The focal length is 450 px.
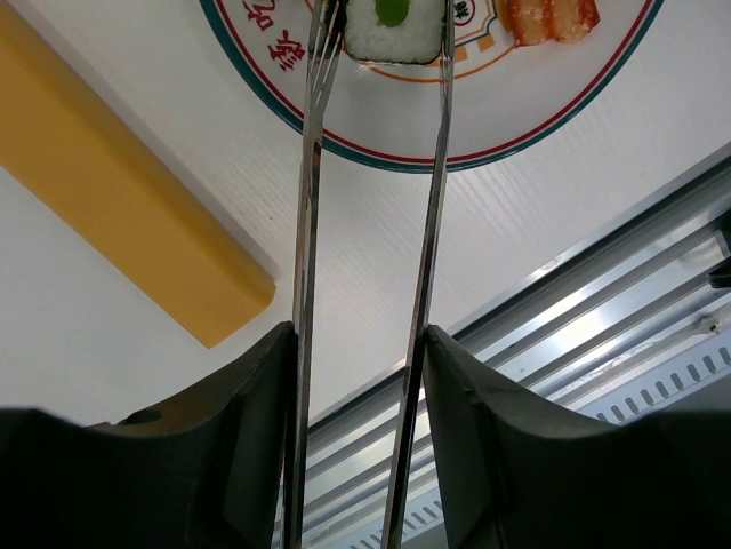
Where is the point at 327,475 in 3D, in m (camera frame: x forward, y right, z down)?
(0.337, -0.030, 0.149)

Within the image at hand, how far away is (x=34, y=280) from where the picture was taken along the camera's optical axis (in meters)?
0.256

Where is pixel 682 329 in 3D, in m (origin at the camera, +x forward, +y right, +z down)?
(0.286, 0.205, 0.033)

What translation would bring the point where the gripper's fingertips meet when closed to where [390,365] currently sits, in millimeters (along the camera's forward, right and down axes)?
(144, 17, 38)

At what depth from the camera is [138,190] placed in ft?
0.689

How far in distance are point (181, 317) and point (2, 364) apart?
0.142 m

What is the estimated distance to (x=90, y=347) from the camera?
278 mm

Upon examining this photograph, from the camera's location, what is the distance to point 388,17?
0.145 metres

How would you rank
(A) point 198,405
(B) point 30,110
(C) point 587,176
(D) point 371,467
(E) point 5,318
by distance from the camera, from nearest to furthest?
(A) point 198,405 → (B) point 30,110 → (C) point 587,176 → (E) point 5,318 → (D) point 371,467

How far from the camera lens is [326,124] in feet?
0.681

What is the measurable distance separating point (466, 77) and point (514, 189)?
0.217ft

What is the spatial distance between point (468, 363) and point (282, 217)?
6.40 inches

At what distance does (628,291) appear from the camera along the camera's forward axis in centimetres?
27.4

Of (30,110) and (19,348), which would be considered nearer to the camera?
(30,110)

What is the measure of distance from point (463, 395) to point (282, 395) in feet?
0.176

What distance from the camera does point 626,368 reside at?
0.299m

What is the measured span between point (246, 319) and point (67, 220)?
9.9 centimetres

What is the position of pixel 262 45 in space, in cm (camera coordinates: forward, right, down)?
(19.3, -4.6, -10.2)

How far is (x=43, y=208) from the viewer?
0.779 ft

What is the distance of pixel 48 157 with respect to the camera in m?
0.201

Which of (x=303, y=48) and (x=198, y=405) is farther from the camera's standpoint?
(x=303, y=48)

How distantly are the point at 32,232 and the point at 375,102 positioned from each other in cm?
20.0

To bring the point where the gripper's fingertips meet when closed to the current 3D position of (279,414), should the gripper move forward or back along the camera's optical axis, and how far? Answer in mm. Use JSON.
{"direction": "back", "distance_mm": 30}

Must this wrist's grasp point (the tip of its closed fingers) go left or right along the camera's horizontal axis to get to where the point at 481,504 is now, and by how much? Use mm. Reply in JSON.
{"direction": "right", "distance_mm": 23}

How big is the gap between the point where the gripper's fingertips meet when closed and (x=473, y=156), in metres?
0.114

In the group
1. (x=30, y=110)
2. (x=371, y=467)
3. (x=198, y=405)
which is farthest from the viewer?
(x=371, y=467)

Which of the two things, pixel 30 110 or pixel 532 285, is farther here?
pixel 532 285
